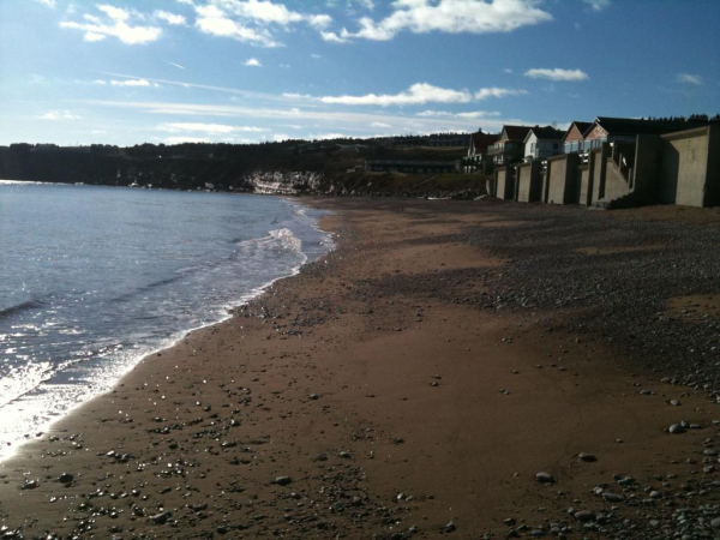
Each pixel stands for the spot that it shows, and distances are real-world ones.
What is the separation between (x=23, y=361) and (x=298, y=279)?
9346mm

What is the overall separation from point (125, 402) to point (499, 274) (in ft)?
32.7

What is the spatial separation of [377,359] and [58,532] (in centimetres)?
544

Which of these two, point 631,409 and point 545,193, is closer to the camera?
point 631,409

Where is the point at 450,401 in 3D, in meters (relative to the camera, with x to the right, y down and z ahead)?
(1.11, 1.61, 7.53)

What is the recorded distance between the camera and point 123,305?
49.0ft

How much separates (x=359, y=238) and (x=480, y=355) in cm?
2216

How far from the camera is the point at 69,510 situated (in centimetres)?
518

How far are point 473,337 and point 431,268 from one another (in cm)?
808

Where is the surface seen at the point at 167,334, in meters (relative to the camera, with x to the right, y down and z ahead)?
(-3.75, 1.25, 11.98)

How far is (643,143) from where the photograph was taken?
1120 inches

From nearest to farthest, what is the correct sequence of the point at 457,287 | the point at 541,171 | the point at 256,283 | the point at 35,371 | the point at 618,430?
the point at 618,430
the point at 35,371
the point at 457,287
the point at 256,283
the point at 541,171

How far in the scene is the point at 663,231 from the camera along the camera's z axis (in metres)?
18.8

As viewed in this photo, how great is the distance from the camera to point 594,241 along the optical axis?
61.0ft

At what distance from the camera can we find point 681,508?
452 cm

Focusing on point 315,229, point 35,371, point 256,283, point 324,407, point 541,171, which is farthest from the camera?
point 541,171

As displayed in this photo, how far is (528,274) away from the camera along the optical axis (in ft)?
48.2

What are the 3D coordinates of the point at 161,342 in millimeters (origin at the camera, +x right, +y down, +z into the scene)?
(-3637, 1330, 11266)

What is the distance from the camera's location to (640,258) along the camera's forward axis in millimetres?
14742

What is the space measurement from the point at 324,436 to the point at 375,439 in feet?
1.86

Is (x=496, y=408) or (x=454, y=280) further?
(x=454, y=280)

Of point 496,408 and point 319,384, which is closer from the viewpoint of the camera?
point 496,408

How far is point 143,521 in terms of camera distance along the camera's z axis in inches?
196
